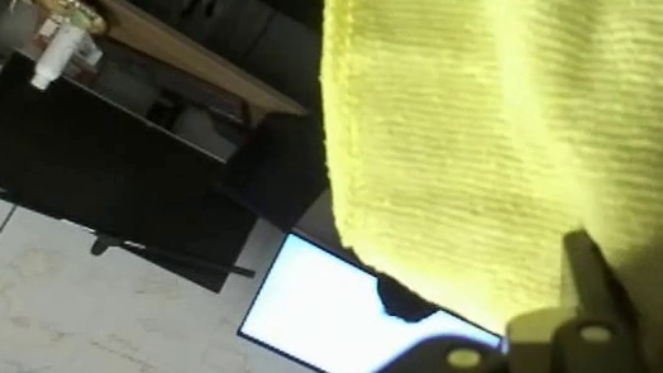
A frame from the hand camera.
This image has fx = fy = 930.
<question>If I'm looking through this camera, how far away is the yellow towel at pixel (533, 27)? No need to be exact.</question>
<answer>approximately 0.16 m</answer>
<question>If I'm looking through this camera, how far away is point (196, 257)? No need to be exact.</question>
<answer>approximately 2.90 m</answer>
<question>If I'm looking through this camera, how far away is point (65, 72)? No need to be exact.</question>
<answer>approximately 3.00 m</answer>
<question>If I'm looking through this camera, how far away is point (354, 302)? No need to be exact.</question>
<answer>approximately 3.20 m</answer>
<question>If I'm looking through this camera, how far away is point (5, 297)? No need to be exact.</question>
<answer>approximately 3.02 m</answer>
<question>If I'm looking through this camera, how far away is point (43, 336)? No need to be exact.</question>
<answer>approximately 3.05 m</answer>
